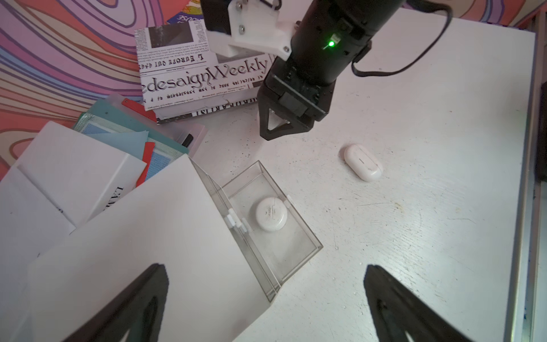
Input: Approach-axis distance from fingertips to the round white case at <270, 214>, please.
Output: ~0.168 metres
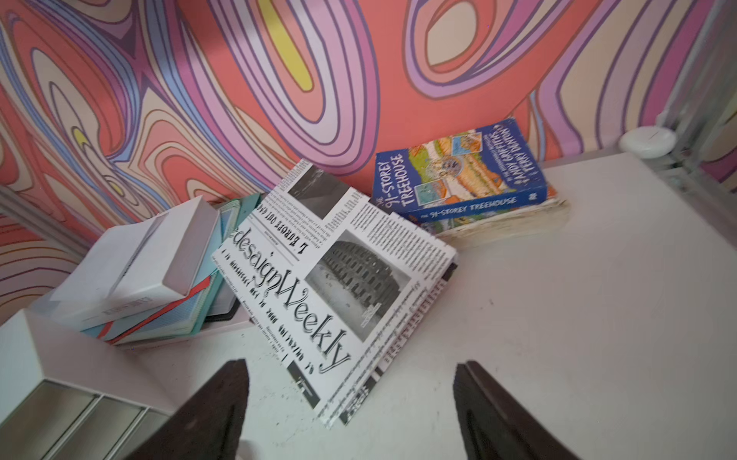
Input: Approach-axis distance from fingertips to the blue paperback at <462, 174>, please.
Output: ~0.267 metres
